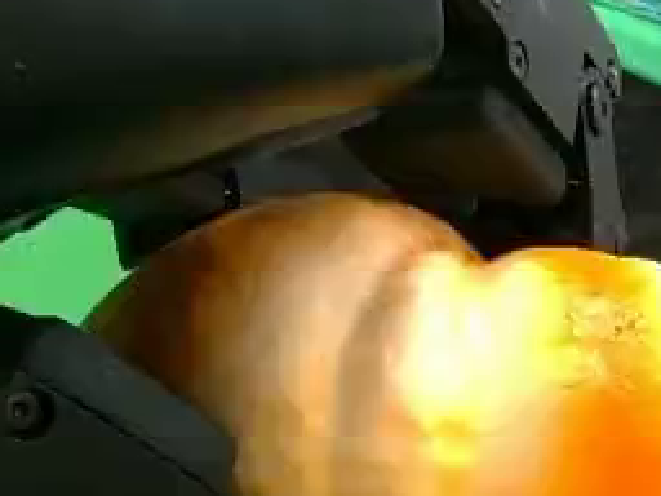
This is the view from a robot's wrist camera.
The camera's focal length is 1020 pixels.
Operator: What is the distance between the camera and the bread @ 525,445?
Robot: About 9.7 cm
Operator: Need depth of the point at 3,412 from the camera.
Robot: About 8.4 cm
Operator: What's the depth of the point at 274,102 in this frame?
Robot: About 7.9 cm
